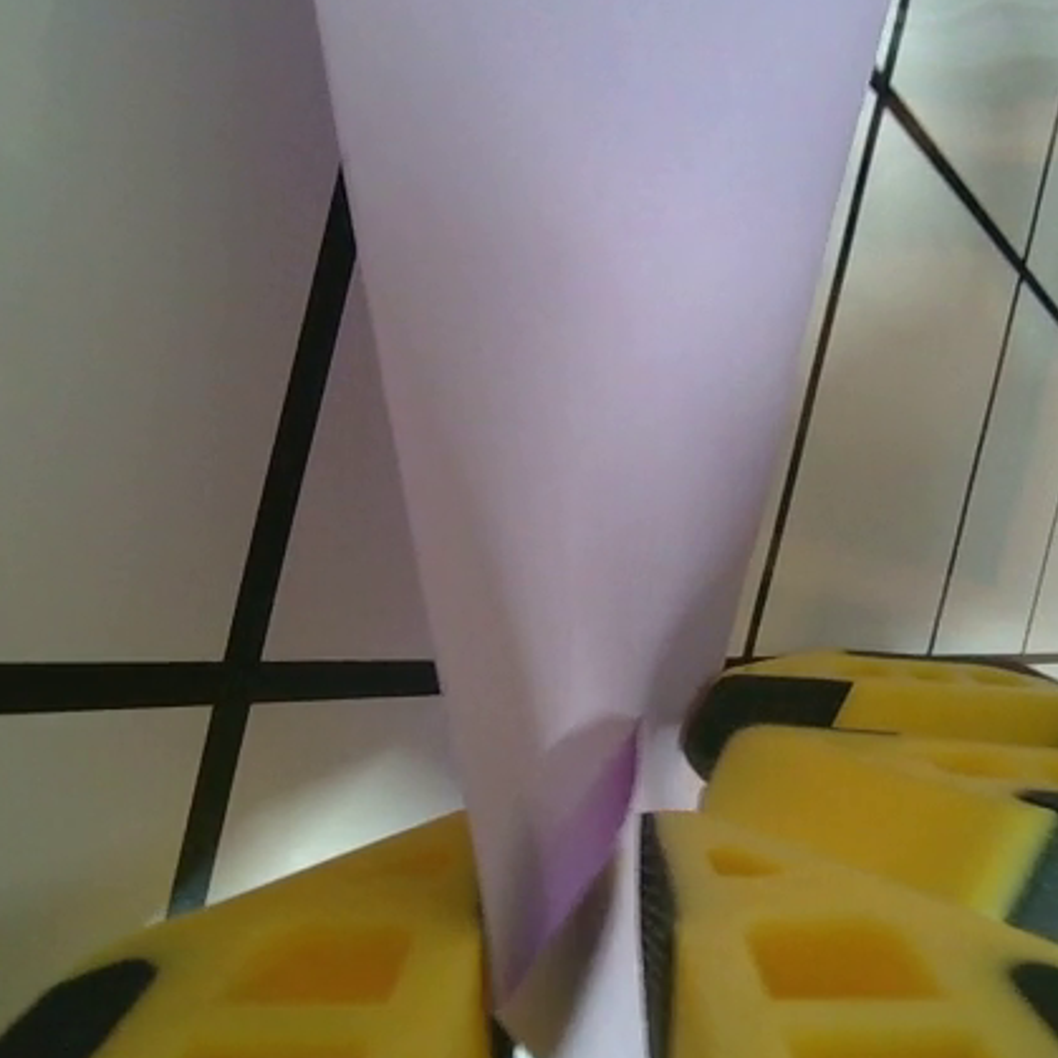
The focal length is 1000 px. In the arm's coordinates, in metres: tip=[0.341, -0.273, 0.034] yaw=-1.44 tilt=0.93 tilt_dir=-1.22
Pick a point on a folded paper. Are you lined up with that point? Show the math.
Folded paper: at (599, 258)
Spot straight below the gripper: (401, 766)
Error right in the picture ≈ 0.029 m
Error up in the picture ≈ 0.052 m
Picture right, in the arm's axes = (cos(yaw), sin(yaw)) = (cos(-1.44), sin(-1.44)) = (0.130, -0.991)
Picture up, in the arm's axes = (-sin(yaw), cos(yaw)) = (0.991, 0.130)
Move = error right × picture right + error up × picture up = 0.029 × (0.130, -0.991) + 0.052 × (0.991, 0.130) = (0.055, -0.022) m
New position = tip + move = (0.341, -0.273) + (0.055, -0.022) = (0.396, -0.295) m
Distance to move = √(0.055² + (-0.022)²) = 0.059 m
Lined up (within 0.02 m)? 0.059 ≥ 0.02, so no
